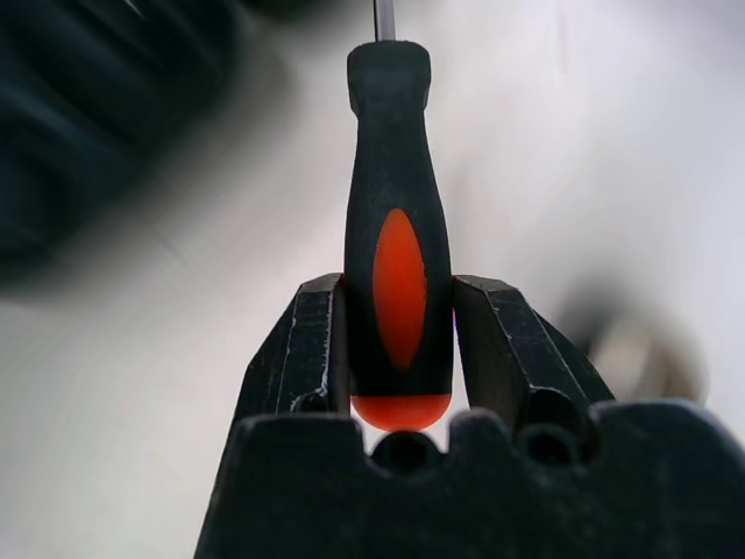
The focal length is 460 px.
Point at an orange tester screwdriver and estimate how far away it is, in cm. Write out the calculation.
Location: (397, 253)
Edges: (347, 216), (442, 213)
Size in the image = √((442 - 347)² + (216 - 213)²) = 95 px
Actual size ≈ 2.1 cm
Distance from the camera = focal length × actual size / size in the image = 460 × 2.1 / 95 = 10.2 cm
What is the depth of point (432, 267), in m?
0.097
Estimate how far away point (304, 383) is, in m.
0.064
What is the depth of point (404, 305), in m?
0.095
